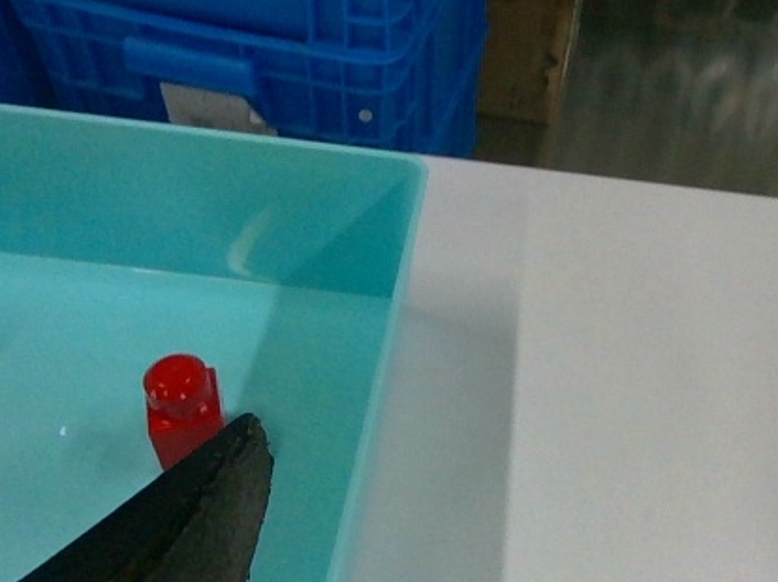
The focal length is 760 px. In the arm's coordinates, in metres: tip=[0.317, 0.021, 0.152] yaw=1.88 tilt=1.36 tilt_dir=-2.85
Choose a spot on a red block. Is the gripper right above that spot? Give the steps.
Red block: at (181, 404)
Going straight down, the gripper lands: below the picture
Offset right in the picture ≈ -0.130 m
Offset up in the picture ≈ 0.141 m
Picture right, in the arm's axes = (cos(yaw), sin(yaw)) = (cos(1.88), sin(1.88)) = (-0.304, 0.953)
Picture up, in the arm's axes = (-sin(yaw), cos(yaw)) = (-0.953, -0.304)
Move = offset right × picture right + offset up × picture up = -0.130 × (-0.304, 0.953) + 0.141 × (-0.953, -0.304) = (-0.095, -0.167) m
New position = tip + move = (0.317, 0.021) + (-0.095, -0.167) = (0.222, -0.146) m
Length of the move = √((-0.095)² + (-0.167)²) = 0.192 m
Lined up (within 0.02 m)? 0.192 ≥ 0.02, so no
